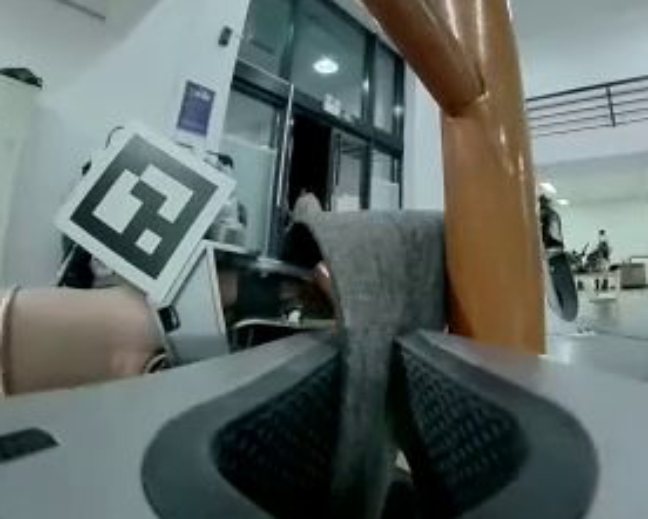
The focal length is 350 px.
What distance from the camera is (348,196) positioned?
484.6cm

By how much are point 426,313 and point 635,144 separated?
572.4 cm

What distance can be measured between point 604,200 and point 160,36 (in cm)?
631.3

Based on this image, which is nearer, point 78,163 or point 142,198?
point 142,198

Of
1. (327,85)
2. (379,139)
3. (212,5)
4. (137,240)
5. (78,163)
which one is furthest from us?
(379,139)

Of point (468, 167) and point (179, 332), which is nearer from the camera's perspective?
point (468, 167)

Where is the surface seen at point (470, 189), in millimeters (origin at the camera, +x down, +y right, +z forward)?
(-21, 48, 107)

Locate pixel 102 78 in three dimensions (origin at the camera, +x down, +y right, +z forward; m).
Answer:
(-1.296, -1.811, 2.363)

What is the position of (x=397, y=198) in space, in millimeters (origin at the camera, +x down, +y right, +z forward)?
(-986, 1226, 5772)

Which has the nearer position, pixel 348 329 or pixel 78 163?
pixel 348 329

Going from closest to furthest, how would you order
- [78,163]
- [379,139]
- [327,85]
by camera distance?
[78,163] → [327,85] → [379,139]

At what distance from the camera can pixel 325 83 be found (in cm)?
430.9

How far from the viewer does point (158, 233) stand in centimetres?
15.8

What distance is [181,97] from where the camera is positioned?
2.813 m

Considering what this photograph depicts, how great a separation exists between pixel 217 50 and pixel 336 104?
1.906 metres

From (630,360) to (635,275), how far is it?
10.909 ft

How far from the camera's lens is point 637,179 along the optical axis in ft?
13.291

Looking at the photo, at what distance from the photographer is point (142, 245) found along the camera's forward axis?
6.14 inches

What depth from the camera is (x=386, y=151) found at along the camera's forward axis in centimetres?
537.2

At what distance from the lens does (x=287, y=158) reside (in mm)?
4050

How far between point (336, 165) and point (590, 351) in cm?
351.8

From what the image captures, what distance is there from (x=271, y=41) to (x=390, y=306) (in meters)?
4.384

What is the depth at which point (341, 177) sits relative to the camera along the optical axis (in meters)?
4.707
